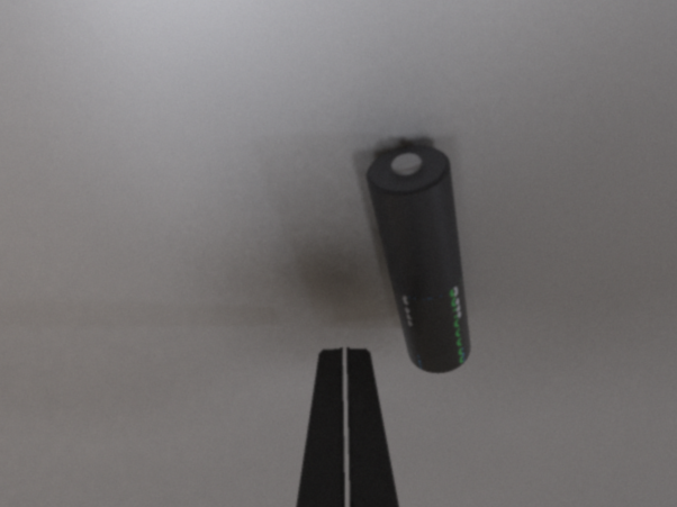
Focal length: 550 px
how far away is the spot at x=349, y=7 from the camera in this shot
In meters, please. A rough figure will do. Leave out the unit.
0.08
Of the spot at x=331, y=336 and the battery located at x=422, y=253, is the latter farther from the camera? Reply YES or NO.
NO
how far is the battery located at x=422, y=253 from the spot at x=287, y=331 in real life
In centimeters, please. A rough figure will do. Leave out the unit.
5
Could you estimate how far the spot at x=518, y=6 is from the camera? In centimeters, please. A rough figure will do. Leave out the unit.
8
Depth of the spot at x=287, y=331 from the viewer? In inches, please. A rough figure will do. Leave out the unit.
5
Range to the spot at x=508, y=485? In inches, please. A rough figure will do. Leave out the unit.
7
